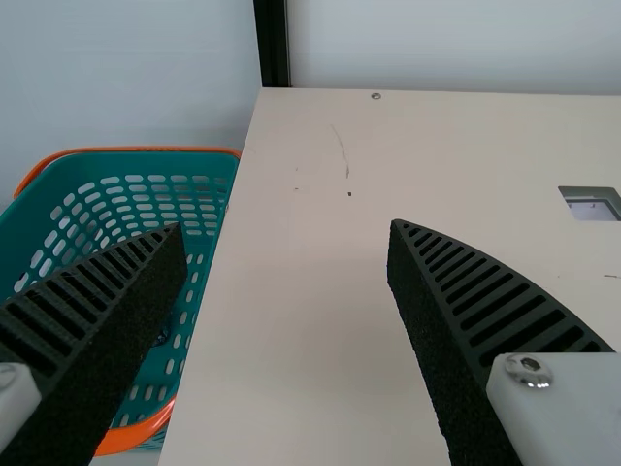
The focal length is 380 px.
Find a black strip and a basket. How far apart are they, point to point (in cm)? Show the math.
Black strip: at (268, 60), depth ≈ 53.3 cm
Basket: at (100, 196), depth ≈ 57.0 cm
Gap across the image ≈ 32.0 cm
Depth gap = 57.0 - 53.3 = 3.7 cm
Distance = sqrt(gap across the image^2 + depth gap^2) = sqrt(32.0^2 + 3.7^2) = 32.2 cm
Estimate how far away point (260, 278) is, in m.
0.341
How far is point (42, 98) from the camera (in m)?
0.649
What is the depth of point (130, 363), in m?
0.098
